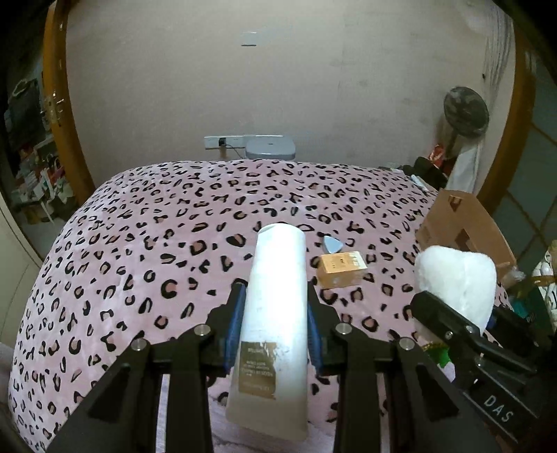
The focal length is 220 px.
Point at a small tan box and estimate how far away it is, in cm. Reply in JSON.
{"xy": [339, 269], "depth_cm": 35.1}
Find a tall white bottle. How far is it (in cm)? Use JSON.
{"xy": [267, 397], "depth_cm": 6.4}
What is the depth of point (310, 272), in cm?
39.6
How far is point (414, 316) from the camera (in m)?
0.110
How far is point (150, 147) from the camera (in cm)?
125.3
